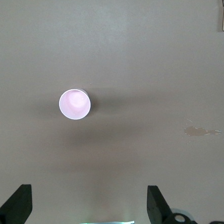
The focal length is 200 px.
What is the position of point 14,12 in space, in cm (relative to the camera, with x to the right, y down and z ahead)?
(-24.5, -24.9, 48.2)

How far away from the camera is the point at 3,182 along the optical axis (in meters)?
0.600

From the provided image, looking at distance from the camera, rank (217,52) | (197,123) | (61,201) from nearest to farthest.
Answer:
1. (217,52)
2. (197,123)
3. (61,201)

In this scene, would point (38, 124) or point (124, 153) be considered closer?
point (38, 124)

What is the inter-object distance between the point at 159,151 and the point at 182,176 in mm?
120

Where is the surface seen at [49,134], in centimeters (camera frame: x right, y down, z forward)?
(-18.6, 6.5, 57.0)

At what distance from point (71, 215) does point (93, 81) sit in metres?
0.456

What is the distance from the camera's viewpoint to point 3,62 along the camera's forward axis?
51.1 centimetres

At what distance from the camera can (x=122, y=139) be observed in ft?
1.933

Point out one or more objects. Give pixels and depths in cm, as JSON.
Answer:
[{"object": "pink cup", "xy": [75, 103], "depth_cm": 54.3}]

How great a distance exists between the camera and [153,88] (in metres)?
0.556

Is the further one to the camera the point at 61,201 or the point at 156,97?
the point at 61,201

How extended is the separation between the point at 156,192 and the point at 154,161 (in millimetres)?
499

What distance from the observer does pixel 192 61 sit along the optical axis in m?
0.543

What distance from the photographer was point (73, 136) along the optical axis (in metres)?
0.577

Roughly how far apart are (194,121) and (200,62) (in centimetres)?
16.8

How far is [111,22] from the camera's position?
1.652 feet

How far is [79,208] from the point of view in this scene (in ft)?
2.109
